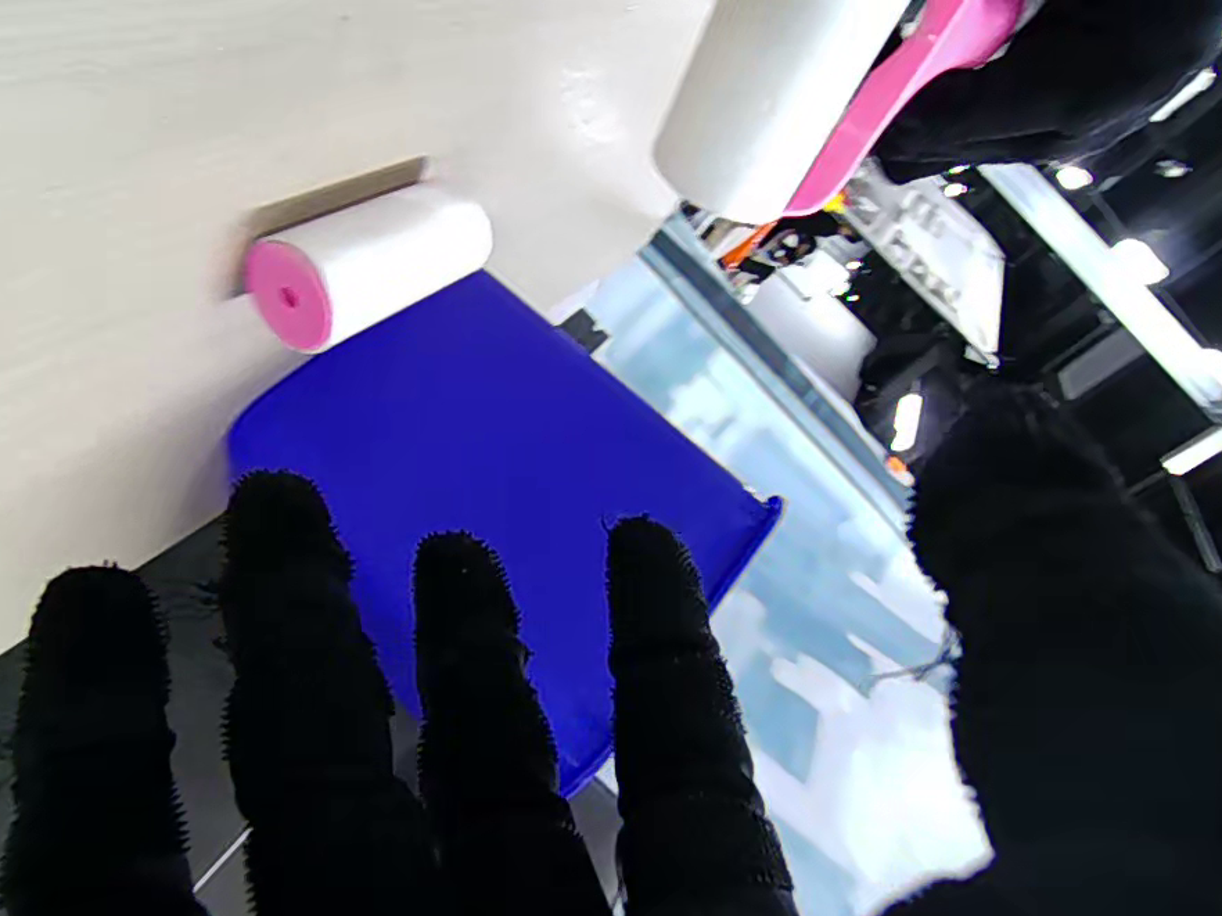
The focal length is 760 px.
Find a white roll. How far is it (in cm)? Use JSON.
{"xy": [338, 272], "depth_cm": 27.3}
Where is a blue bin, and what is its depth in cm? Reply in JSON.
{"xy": [456, 424], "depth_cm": 40.8}
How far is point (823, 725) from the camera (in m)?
0.73
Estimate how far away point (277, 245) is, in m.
0.27
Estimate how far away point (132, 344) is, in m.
0.26
